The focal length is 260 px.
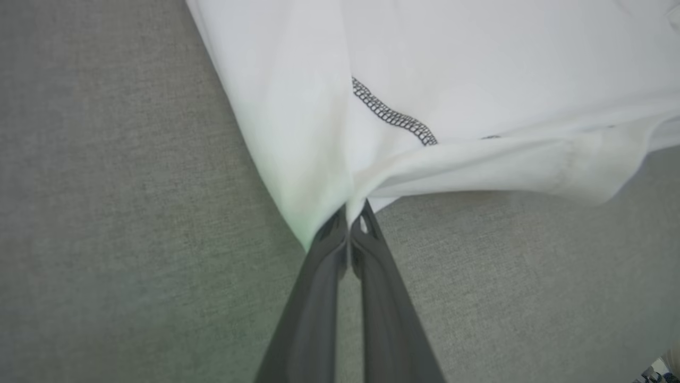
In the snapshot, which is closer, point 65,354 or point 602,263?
point 65,354

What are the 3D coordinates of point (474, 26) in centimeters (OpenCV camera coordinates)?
(9.3, -10.5, 17.4)

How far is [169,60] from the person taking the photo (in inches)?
4.94

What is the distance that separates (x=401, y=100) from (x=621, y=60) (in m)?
0.21

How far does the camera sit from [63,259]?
10.0cm

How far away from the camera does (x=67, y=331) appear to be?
3.78 inches

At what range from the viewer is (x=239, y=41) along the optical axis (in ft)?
0.44

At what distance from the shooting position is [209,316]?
0.351 feet

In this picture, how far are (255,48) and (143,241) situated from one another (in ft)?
0.35

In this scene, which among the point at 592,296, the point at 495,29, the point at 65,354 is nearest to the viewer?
the point at 65,354

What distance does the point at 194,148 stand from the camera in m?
0.12

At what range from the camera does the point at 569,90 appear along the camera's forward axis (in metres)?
0.18

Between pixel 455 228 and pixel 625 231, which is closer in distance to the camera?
pixel 455 228

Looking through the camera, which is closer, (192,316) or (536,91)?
(192,316)

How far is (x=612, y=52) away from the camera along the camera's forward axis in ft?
0.65

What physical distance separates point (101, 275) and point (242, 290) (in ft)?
0.19

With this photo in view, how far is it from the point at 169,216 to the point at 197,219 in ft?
0.04

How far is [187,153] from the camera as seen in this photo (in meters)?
0.12

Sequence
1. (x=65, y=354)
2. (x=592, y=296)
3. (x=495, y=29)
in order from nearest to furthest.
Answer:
(x=65, y=354) → (x=592, y=296) → (x=495, y=29)

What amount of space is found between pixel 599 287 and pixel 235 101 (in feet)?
0.78

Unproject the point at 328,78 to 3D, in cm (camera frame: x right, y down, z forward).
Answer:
(-0.6, -5.4, 13.7)

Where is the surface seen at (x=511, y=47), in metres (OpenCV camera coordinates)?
(0.120, -0.093, 0.177)

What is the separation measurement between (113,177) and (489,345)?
0.20m
